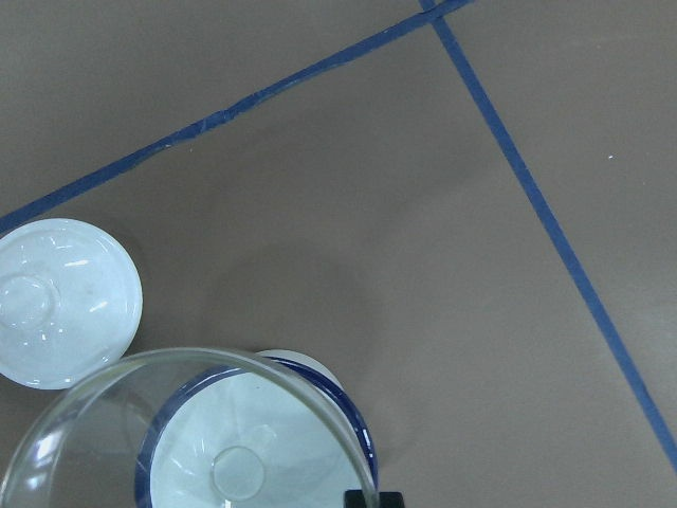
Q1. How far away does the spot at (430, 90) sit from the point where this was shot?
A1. 0.34 m

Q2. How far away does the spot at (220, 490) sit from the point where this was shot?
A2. 0.21 m

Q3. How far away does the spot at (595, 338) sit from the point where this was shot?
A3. 0.33 m

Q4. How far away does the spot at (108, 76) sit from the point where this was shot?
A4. 0.34 m

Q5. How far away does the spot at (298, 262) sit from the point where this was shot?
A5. 0.33 m

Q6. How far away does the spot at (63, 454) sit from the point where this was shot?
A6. 0.21 m

